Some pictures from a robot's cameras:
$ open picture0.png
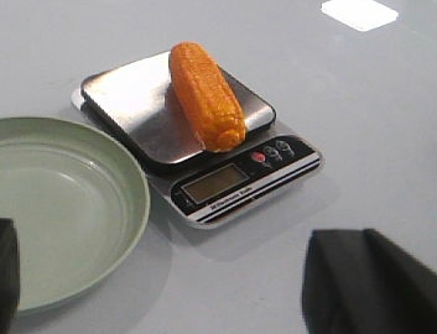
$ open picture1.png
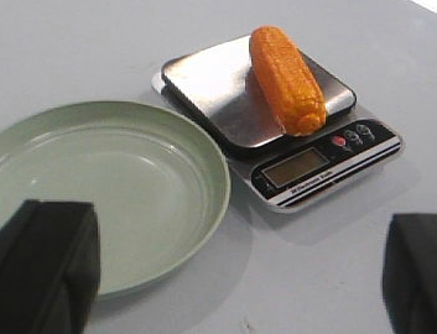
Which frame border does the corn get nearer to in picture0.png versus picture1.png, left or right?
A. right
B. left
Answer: B. left
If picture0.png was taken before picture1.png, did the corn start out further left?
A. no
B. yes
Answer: B. yes
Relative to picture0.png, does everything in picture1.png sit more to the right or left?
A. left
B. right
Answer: B. right
